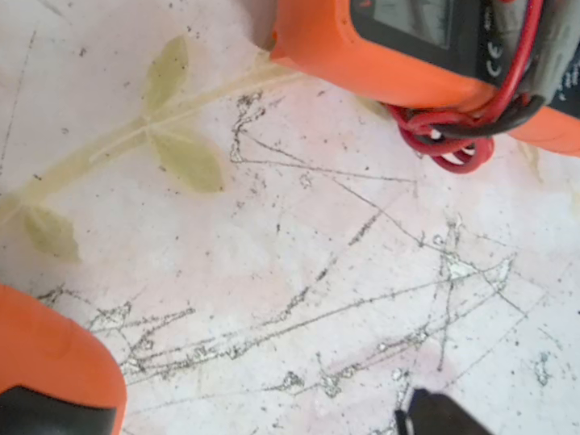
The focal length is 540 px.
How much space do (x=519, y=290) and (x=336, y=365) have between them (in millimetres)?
97

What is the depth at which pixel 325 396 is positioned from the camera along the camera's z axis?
21.6 cm

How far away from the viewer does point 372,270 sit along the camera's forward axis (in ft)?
0.736

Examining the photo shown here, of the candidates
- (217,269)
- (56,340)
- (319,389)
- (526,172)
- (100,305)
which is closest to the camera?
(56,340)

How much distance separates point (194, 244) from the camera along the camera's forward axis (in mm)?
181

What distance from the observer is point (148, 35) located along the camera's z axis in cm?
16.4

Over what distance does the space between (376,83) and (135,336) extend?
10.3 cm

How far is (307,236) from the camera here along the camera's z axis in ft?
0.677

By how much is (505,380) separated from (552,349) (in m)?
0.031

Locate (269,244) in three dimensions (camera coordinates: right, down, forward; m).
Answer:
(-0.009, 0.008, 0.197)

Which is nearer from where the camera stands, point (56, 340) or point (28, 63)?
point (56, 340)

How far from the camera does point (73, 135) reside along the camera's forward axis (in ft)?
0.504

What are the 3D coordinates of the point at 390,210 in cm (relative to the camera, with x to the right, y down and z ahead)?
(3.5, -0.4, 22.7)

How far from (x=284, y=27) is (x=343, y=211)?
0.248ft

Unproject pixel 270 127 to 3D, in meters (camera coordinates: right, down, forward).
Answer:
(-0.008, -0.030, 0.193)

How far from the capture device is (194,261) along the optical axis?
0.182 m

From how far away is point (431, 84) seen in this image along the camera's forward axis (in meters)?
0.174

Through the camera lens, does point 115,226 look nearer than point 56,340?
No

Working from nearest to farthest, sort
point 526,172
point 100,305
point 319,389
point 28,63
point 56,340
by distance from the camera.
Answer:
point 56,340, point 28,63, point 100,305, point 319,389, point 526,172

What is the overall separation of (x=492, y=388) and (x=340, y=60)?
0.163 metres

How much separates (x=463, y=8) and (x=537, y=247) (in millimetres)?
130

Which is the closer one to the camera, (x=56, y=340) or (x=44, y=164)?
(x=56, y=340)

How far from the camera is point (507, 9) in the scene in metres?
0.178
